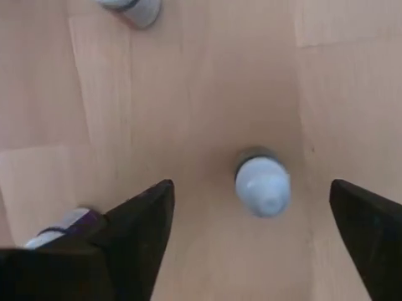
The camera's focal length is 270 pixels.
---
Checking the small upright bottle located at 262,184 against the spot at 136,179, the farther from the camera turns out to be the spot at 136,179.
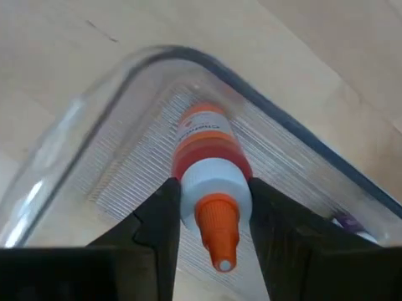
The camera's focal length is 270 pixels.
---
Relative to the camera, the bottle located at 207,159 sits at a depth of 10.3 centimetres.
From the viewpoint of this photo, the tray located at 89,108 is 18.2 centimetres away.
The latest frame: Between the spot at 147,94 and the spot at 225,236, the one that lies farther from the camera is the spot at 147,94.
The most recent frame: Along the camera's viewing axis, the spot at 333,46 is 17.5 centimetres out.
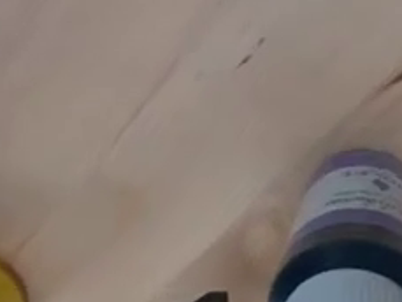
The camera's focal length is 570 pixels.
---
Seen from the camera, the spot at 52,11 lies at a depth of 19.1 centimetres.
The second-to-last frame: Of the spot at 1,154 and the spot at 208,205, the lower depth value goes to the spot at 208,205.
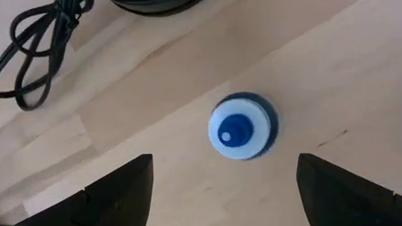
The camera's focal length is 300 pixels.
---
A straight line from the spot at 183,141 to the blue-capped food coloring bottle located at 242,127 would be 11.5 centimetres long.
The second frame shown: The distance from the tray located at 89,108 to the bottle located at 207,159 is 11.6 centimetres.
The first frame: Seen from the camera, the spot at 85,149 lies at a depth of 12.6 centimetres.
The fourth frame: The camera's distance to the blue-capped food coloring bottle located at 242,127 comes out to 12.9 centimetres.
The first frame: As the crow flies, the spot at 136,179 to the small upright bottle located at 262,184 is 6.5 centimetres.
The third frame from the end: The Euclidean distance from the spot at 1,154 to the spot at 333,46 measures 24.0 centimetres.
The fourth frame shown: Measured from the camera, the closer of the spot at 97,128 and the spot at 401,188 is the spot at 401,188.
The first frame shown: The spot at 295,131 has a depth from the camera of 11.4 centimetres.
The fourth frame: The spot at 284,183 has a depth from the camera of 9.8 centimetres.
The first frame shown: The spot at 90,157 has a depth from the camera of 12.6 centimetres.
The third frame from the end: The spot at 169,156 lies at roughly 19.3 centimetres from the camera.
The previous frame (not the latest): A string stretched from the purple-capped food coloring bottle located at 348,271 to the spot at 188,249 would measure 10.6 centimetres.
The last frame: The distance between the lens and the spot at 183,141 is 23.8 centimetres.
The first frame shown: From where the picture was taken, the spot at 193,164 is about 12.1 centimetres away.
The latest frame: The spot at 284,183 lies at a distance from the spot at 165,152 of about 15.5 centimetres.
